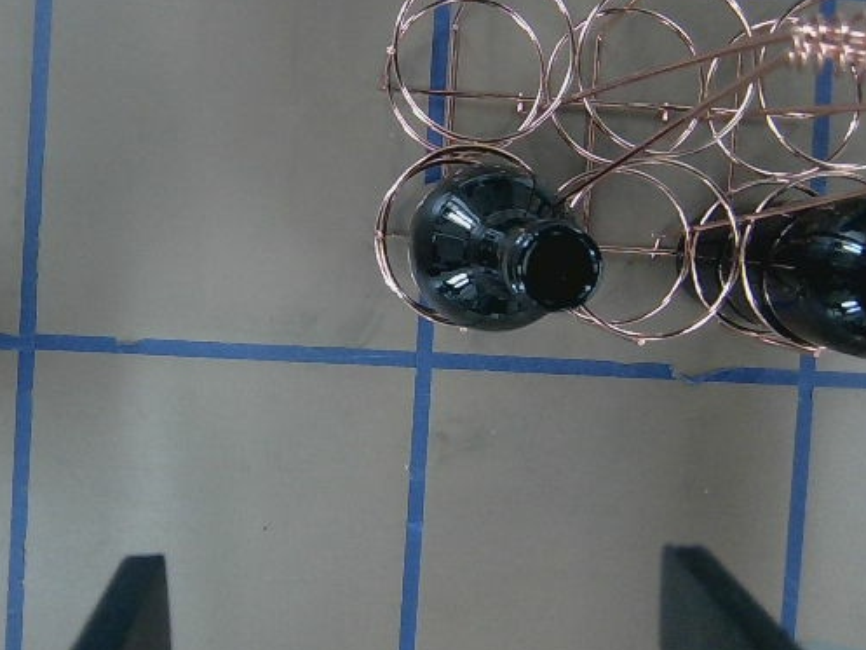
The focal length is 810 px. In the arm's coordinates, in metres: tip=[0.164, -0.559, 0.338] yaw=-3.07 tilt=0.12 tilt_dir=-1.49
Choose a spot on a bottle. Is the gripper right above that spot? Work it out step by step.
Bottle: at (502, 260)
Where the gripper would land: (371, 381)
Offset right in the image ≈ 0.037 m
Offset up in the image ≈ 0.065 m
Image right, in the arm's axes = (cos(yaw), sin(yaw)) = (cos(-3.07), sin(-3.07)) = (-0.997, -0.072)
Image up, in the arm's axes = (-sin(yaw), cos(yaw)) = (0.072, -0.997)
Move = offset right × image right + offset up × image up = 0.037 × (-0.997, -0.072) + 0.065 × (0.072, -0.997) = (-0.032, -0.067) m
Target = tip + move = (0.164, -0.559) + (-0.032, -0.067) = (0.132, -0.626) m
Distance to move = √((-0.032)² + (-0.067)²) = 0.074 m
Lined up (within 0.02 m)? 0.074 ≥ 0.02, so no
